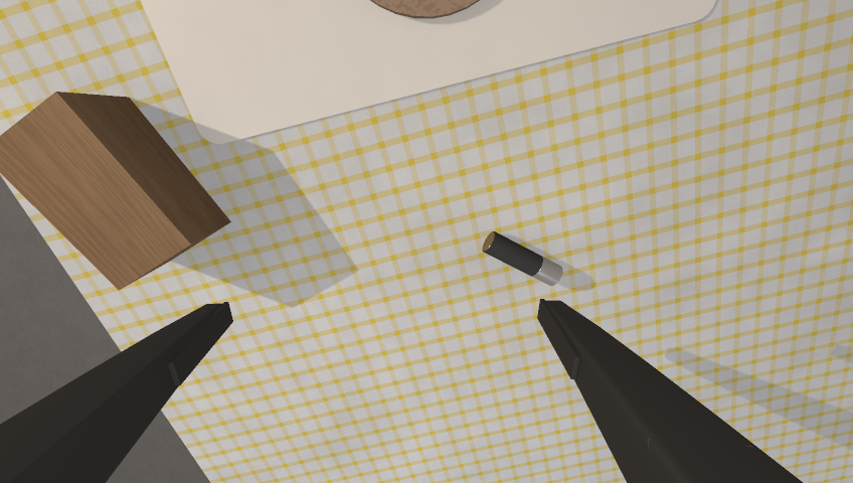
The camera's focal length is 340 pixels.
In end-effector terms, how much left/right and up/down until the tool tip points at the block? Use meters.
=> Left 0.134 meters, then up 0.026 meters.
How far should I advance the hand so its fingertips are level with the block? Use meters.
=> 0.069 meters.
In the approach direction, what's the distance between the fingertips and the battery? Use meters.
=> 0.091 meters.
How should I move — left/right, up/down — so the gripper aims at point (659, 177)? Use meters.
=> Right 0.155 meters, then up 0.019 meters.
How far must I translate sideways so my jaws align with the battery? Use meters.
=> Right 0.073 meters.
What's the along-axis gap between the gripper tips and point (296, 180)? Use meters.
=> 0.108 meters.
